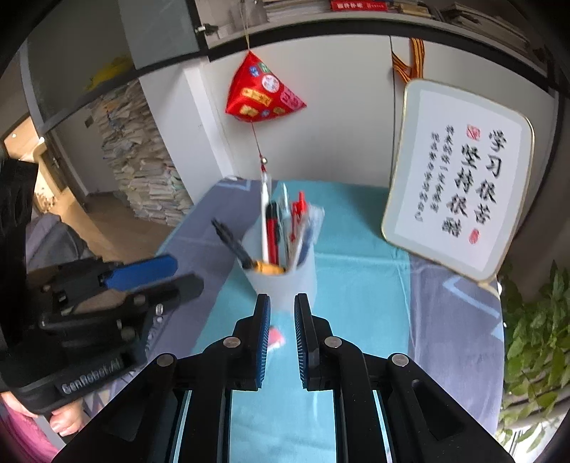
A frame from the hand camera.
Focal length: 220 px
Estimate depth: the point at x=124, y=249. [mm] 1295
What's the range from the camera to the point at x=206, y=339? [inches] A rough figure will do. 10
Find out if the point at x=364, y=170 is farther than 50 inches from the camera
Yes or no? No
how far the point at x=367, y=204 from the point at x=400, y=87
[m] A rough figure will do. 0.32
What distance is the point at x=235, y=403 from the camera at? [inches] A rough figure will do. 7
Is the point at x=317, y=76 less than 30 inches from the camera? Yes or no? Yes
